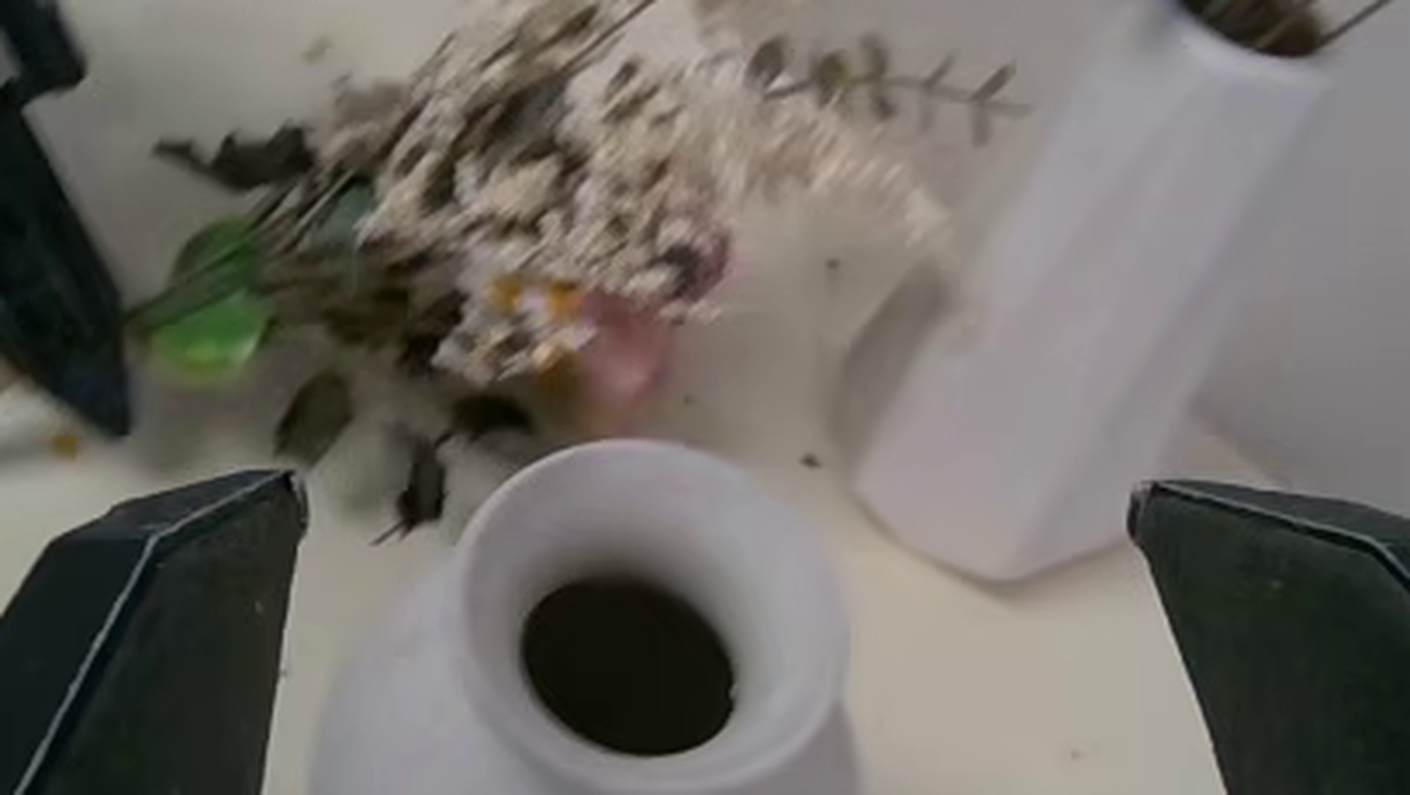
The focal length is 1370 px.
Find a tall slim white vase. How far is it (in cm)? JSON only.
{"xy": [1010, 395], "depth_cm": 32.6}
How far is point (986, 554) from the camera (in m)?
0.344
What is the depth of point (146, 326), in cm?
30.7
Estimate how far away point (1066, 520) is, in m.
0.337
